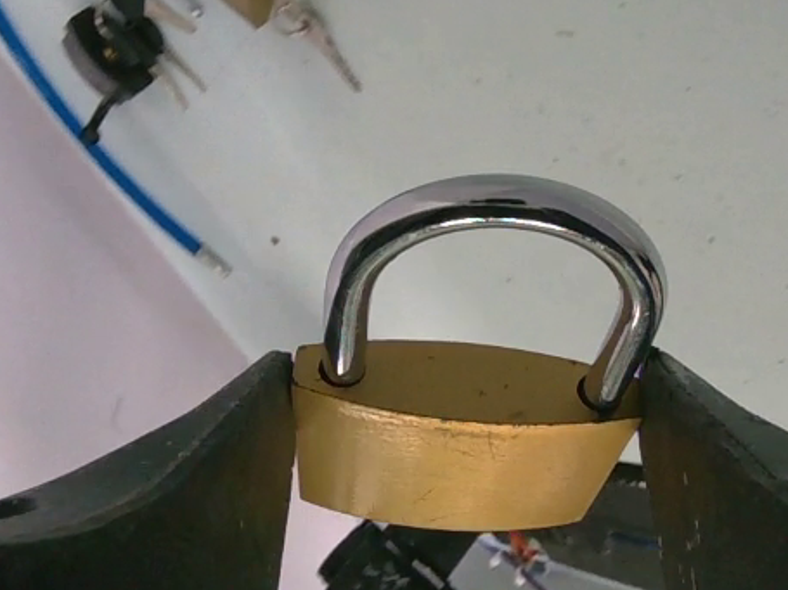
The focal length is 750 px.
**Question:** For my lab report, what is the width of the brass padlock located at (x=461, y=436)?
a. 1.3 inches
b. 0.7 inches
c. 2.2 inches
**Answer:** c

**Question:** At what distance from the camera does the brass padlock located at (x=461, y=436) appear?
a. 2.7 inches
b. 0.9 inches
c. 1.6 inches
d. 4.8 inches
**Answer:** d

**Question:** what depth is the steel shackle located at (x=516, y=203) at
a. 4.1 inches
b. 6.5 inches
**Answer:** a

